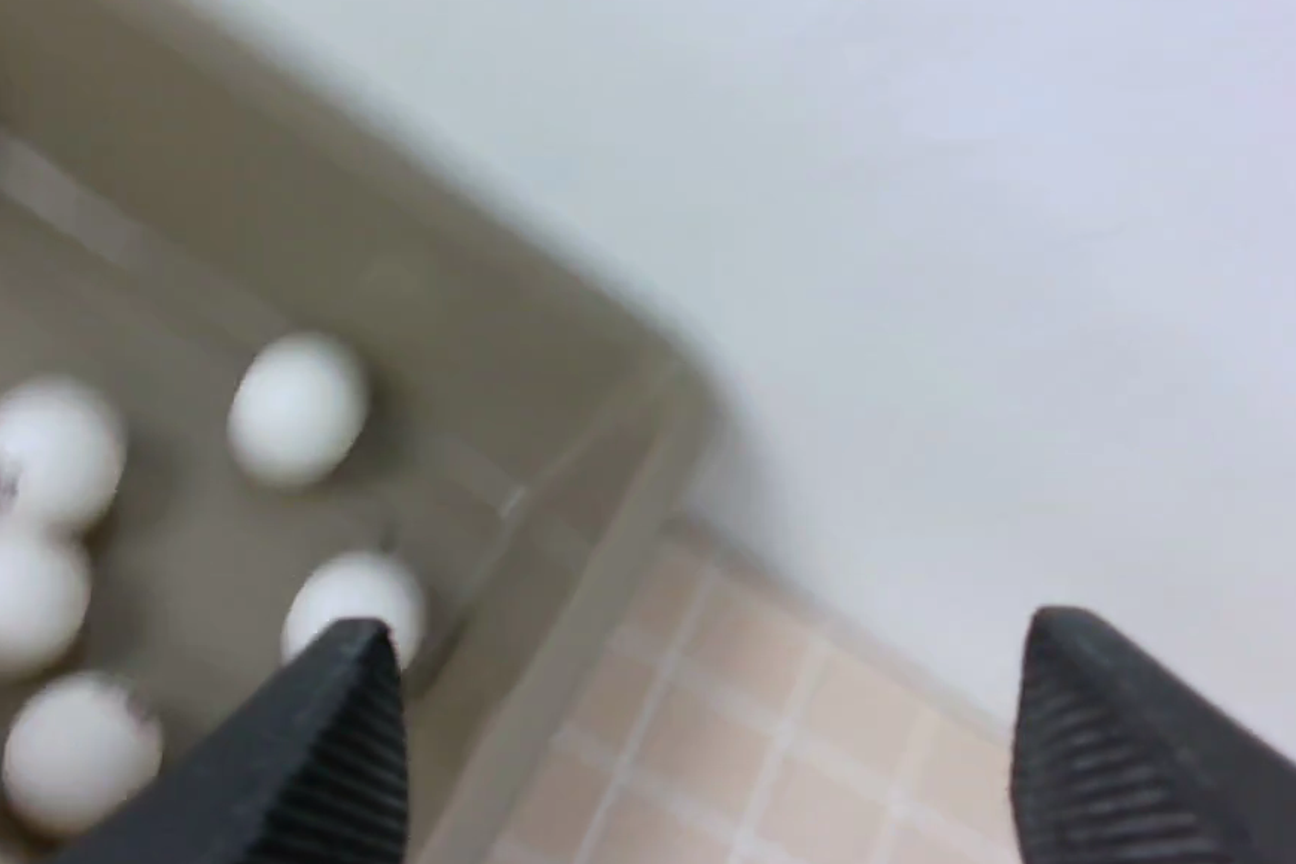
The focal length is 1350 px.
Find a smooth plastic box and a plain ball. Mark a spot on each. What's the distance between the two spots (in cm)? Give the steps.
Smooth plastic box: at (20, 183), depth ≈ 45.9 cm
Plain ball: at (298, 411), depth ≈ 42.5 cm
Offset in the image plane ≈ 12.8 cm
Depth offset = 45.9 - 42.5 = 3.4 cm
Distance = √(offset in the image plane² + depth offset²) = √(12.8² + 3.4²) = 13.2 cm
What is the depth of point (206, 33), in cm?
40.2
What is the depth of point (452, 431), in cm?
47.2
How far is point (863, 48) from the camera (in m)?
0.32
